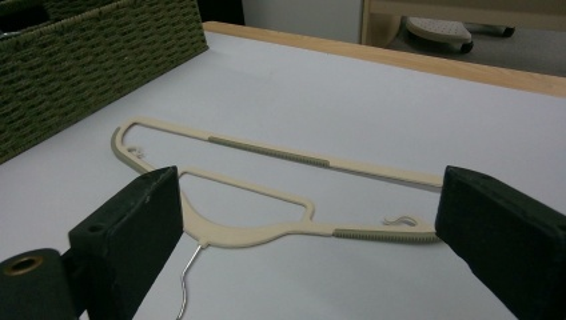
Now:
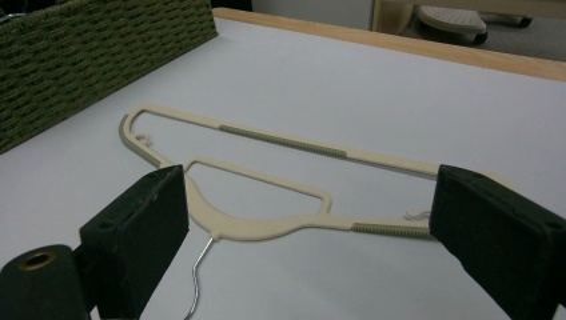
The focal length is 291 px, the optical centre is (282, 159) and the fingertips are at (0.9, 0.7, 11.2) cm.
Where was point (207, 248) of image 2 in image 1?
[195, 256]
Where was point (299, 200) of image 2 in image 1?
[284, 208]
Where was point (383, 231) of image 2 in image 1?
[363, 236]
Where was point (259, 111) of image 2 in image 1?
[247, 123]
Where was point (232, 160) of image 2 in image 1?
[221, 171]
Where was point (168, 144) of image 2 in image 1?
[159, 156]
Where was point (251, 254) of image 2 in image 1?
[237, 260]
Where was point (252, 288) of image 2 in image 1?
[238, 293]
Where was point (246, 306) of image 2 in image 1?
[232, 309]
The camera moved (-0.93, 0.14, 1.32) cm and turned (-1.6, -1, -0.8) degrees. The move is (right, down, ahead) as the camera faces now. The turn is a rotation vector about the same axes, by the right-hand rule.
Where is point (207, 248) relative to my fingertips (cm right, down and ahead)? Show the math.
In image 1: (195, 256)
Lens distortion: small
Corrected for the turn = (195, 256) rotated by (1.6, 1, 0.8) degrees = (200, 245)
Disparity in x = 200 − 207 = -7 px, too small to triangulate
Depth by eye ≈ 22.9 cm
Right of the camera = (x − centre x) × depth ÷ focal length = (207 − 282) × 22.9 ÷ 291 = -5.9 cm
Down from the camera = (y − centre y) × depth ÷ focal length = (248 − 159) × 22.9 ÷ 291 = 7.0 cm
Offset = (right, down, depth) − fingertips = (-5.9, 7.0, 22.9) − (0.9, 0.7, 11.2) = (-6.8, 6.3, 11.7) cm
Would the fingertips close on that exact spot? no
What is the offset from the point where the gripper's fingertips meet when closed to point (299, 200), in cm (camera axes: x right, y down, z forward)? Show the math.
In image 1: (284, 208)
Lens distortion: small
Corrected for the turn = (284, 208) rotated by (1.6, 1, 0.8) degrees = (288, 200)
Disparity in x = 288 − 299 = -11 px
Pixels from centre = 288 − 282 = 6 px
Depth = (focal length × move right − pixels from centre × move ahead) ÷ disparity = (291 × (-0.93) − 6 × 1.32) ÷ (-11) = (-270.63 − 7.92) ÷ (-11) = -278.55 ÷ (-11) = 25.3 cm
Right of the camera = (x − centre x) × depth ÷ focal length = (299 − 282) × 25.3 ÷ 291 = 1.5 cm
Down from the camera = (y − centre y) × depth ÷ focal length = (200 − 159) × 25.3 ÷ 291 = 3.6 cm
Offset = (right, down, depth) − fingertips = (1.5, 3.6, 25.3) − (0.9, 0.7, 11.2) = (0.6, 2.9, 14.1) cm
Would the fingertips close on that exact spot? no
